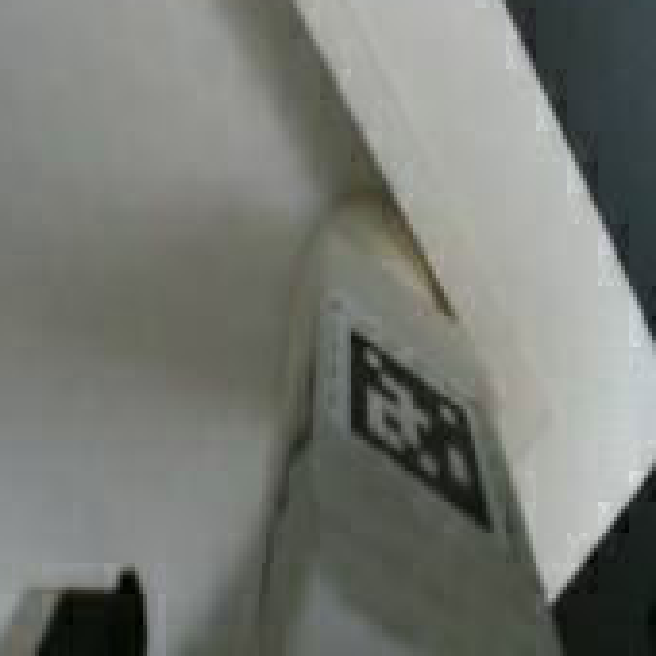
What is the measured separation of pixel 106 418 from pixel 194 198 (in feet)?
0.13

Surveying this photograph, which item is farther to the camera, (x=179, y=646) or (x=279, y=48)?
(x=179, y=646)

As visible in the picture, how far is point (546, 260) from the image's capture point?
0.11 metres

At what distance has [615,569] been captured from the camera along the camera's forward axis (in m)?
0.16

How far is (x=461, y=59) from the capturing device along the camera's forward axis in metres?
0.11

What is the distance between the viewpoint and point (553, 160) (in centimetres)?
10.9

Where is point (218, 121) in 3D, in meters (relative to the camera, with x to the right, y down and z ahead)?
(-0.024, -0.026, 0.135)

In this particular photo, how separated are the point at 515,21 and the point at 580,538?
6.4 cm

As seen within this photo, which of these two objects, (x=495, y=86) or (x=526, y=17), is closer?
(x=495, y=86)

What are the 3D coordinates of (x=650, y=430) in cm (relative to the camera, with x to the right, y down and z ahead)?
(6.4, 1.1, 11.9)

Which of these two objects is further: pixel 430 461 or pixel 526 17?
pixel 526 17

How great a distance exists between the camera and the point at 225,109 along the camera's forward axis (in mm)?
134

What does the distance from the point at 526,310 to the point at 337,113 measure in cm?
4.8

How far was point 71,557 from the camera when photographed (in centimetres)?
15.8

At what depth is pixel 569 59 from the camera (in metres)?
0.13

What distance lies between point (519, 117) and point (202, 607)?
0.342 feet

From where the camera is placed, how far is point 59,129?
0.448 feet

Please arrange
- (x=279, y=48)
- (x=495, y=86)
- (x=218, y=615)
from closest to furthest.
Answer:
(x=495, y=86) → (x=279, y=48) → (x=218, y=615)

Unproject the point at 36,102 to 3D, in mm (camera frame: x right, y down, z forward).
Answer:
(-63, -28, 136)

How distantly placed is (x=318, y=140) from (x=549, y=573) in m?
0.07

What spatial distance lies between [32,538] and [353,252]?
0.10 m

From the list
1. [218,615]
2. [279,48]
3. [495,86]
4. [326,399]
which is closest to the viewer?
[326,399]

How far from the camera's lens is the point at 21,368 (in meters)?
0.15
